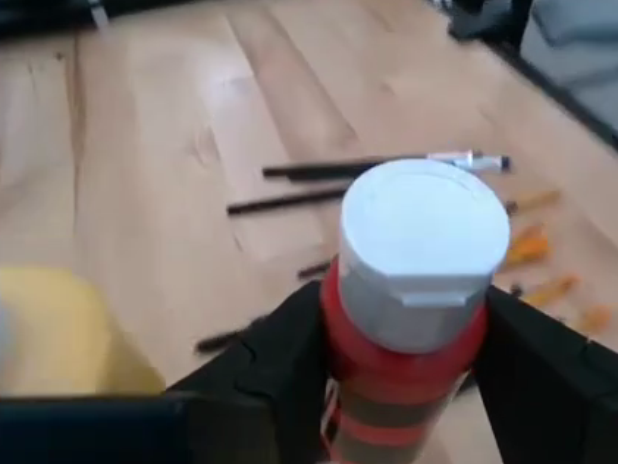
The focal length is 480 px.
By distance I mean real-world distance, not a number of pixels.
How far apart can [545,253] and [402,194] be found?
20.2cm

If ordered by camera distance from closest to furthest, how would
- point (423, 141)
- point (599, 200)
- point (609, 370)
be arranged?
1. point (609, 370)
2. point (599, 200)
3. point (423, 141)

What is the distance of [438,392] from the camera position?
8.6cm

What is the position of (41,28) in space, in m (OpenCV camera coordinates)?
(-0.246, -0.189, 0.462)

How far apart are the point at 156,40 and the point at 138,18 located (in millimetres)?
55

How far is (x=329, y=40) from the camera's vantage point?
421mm

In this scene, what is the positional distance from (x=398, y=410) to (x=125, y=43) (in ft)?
1.473

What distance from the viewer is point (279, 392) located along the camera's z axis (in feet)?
0.210

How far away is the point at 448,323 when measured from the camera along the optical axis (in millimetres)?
74

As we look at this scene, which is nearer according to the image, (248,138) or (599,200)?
(599,200)

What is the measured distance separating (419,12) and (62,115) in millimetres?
324

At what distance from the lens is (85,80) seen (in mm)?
406

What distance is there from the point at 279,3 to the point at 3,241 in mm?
336

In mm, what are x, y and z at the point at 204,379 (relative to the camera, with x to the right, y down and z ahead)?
(-14, 20, 66)

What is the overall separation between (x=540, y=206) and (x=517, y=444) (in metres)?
0.222

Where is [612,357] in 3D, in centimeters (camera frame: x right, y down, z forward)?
(4.4, 1.8, 6.4)

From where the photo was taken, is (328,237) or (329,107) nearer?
(328,237)

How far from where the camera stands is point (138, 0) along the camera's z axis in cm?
47.9

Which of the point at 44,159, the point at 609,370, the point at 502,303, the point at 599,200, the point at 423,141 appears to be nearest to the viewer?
the point at 609,370

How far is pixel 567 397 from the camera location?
0.199ft

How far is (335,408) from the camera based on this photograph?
4.04 inches

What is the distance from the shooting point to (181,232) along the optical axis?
281 millimetres
